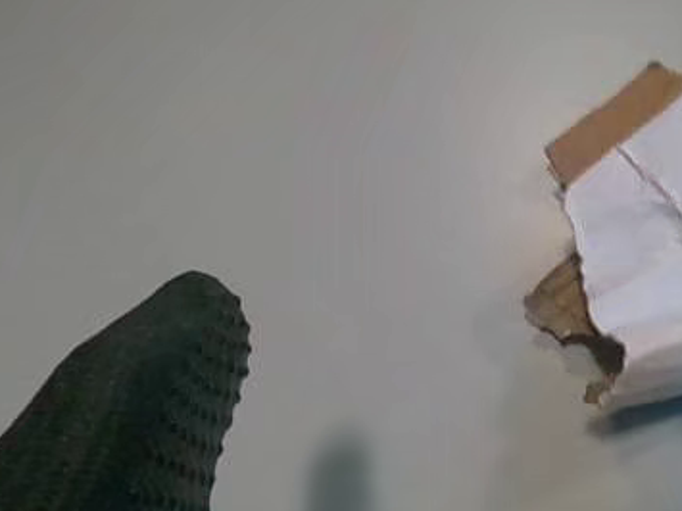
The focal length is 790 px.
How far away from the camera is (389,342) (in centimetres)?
18.3

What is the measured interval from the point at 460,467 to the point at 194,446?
0.280ft

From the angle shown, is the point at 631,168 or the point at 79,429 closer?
the point at 79,429

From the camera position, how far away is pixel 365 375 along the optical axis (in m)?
0.180

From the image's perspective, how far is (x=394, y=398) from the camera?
173 mm

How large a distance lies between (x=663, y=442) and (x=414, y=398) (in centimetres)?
5.3

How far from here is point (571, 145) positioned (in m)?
0.186

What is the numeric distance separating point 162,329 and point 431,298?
0.110 metres

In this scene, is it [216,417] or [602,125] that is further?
[602,125]

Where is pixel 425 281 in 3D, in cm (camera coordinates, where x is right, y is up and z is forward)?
(2.1, -0.7, 18.9)

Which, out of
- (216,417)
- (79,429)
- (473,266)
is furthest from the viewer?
(473,266)

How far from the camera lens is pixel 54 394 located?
2.89 inches

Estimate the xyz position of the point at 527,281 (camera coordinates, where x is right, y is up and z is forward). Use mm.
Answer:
(43, -6, 176)

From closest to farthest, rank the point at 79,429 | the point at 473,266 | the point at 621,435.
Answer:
1. the point at 79,429
2. the point at 621,435
3. the point at 473,266

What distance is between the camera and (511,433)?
156 millimetres

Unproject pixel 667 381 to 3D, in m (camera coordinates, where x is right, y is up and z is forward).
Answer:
(0.058, -0.023, 0.134)

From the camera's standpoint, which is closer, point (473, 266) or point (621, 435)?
point (621, 435)

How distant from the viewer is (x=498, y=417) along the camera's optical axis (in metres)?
0.159

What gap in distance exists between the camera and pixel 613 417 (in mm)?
149

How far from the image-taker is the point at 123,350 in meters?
0.079

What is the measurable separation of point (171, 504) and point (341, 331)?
115 millimetres

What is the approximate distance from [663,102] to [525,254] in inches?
2.00
